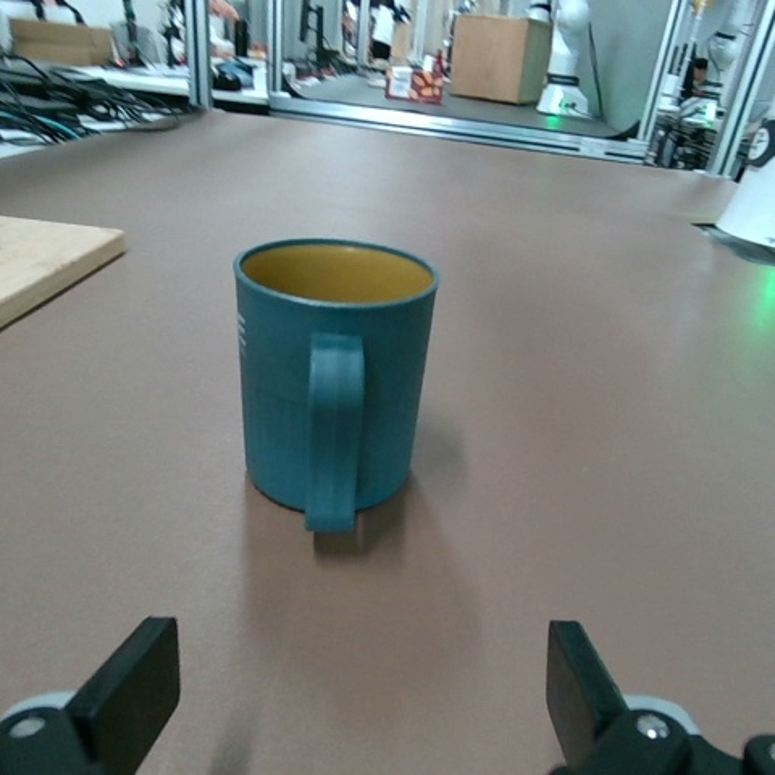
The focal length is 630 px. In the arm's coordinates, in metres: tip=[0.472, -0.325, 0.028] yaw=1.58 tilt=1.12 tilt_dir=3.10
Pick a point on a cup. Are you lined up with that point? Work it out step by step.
Cup: pixel (333, 310)
Spot straight below the gripper: (359, 714)
Error right in the image ≈ -0.018 m
Error up in the image ≈ 0.090 m
Image right, in the arm's axes = (cos(yaw), sin(yaw)) = (cos(1.58), sin(1.58)) = (-0.009, 1.000)
Image up, in the arm's axes = (-sin(yaw), cos(yaw)) = (-1.000, -0.009)
Move = error right × image right + error up × image up = -0.018 × (-0.009, 1.000) + 0.090 × (-1.000, -0.009) = (-0.090, -0.019) m
Goal = tip + move = (0.472, -0.325) + (-0.090, -0.019) = (0.382, -0.344) m
Distance to move = √((-0.090)² + (-0.019)²) = 0.092 m
Lined up (within 0.02 m)? 0.092 ≥ 0.02, so no
